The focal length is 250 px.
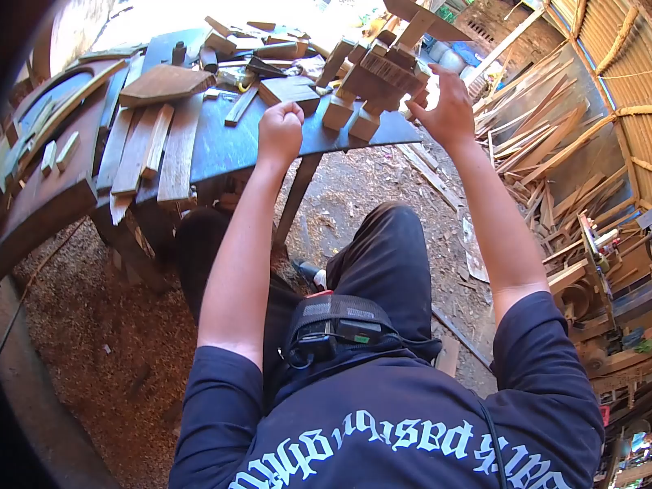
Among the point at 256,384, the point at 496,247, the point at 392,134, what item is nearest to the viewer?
the point at 256,384

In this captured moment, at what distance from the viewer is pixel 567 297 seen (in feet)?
4.149

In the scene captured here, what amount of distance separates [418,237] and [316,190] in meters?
0.885

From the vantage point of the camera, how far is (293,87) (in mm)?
443

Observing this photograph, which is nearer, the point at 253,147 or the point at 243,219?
the point at 243,219

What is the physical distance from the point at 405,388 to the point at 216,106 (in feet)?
1.783

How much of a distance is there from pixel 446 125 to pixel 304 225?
3.033 feet

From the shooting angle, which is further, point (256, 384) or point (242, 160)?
point (242, 160)

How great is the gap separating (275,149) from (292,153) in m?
0.024

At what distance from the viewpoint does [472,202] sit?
0.321 meters

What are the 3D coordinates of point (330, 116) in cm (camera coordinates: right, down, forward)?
(0.1, -24.8, 44.2)

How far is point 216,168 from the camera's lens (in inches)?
13.41

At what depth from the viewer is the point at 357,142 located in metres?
0.477

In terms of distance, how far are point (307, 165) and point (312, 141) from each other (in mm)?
194

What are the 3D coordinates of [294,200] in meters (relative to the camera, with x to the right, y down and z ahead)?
(-0.098, -0.136, 0.763)

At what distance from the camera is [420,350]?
0.446m

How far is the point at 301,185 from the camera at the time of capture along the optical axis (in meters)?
0.704

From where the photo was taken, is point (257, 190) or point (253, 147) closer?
point (257, 190)

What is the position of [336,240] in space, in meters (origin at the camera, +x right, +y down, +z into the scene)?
(0.052, -0.020, 1.272)

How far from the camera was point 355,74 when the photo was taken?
1.182 ft

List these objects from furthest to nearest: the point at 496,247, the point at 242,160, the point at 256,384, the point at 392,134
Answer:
the point at 392,134 → the point at 242,160 → the point at 496,247 → the point at 256,384

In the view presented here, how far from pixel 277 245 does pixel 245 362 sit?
2.551ft

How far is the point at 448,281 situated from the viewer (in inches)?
58.25
